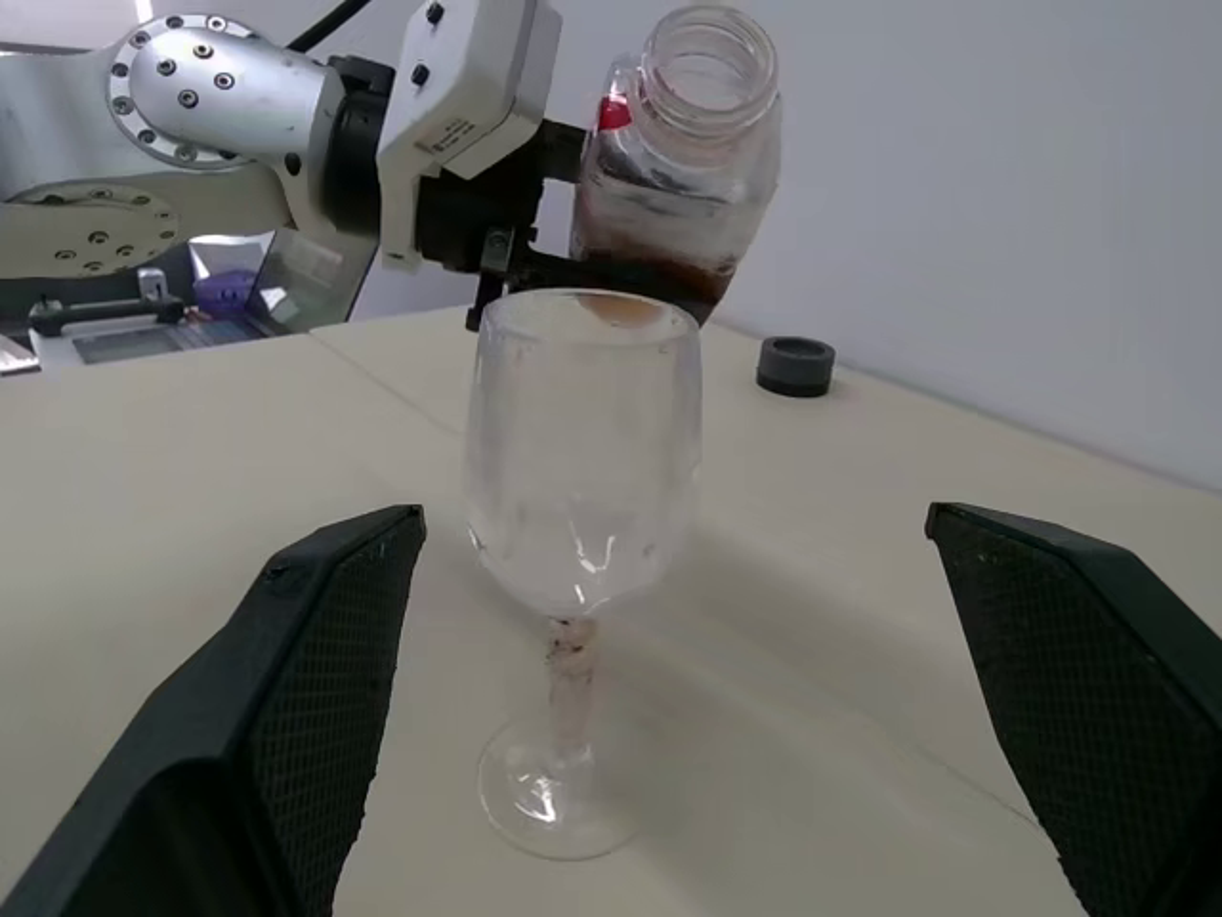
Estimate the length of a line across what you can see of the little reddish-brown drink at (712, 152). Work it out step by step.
Actual size ≈ 5.1 cm
Edges: (597, 115), (777, 173)
Apparent size = √((777 - 597)² + (173 - 115)²) = 189 px
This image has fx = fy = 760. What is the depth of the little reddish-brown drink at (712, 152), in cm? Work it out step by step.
Distance = focal length · actual size / apparent size = 760 · 5.1 / 189 = 20.5 cm
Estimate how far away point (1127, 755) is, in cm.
6.6
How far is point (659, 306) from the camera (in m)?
0.19
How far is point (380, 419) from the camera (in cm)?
53.8
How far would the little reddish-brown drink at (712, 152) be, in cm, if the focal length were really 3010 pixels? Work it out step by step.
Distance = focal length · actual size / apparent size = 3010 · 5.1 / 189 = 81.2 cm
